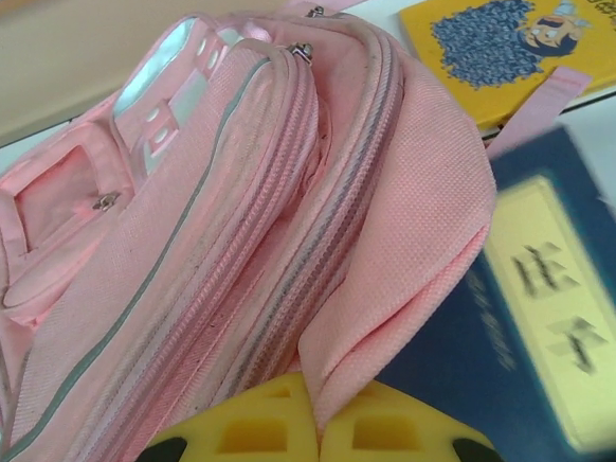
**Question:** please estimate depth for the spot at pixel (x=275, y=336)
Options: 17.1 centimeters | 3.9 centimeters | 6.4 centimeters | 10.4 centimeters
**Answer:** 10.4 centimeters

**Question:** Depth check: is the spot at pixel (x=361, y=384) in front of the spot at pixel (x=594, y=42) from the camera's point of view?
Options: Yes | No
**Answer:** Yes

**Question:** What depth would a depth sensor at the camera report for the spot at pixel (x=52, y=0)?
Options: 65.7 centimeters | 39.5 centimeters
**Answer:** 39.5 centimeters

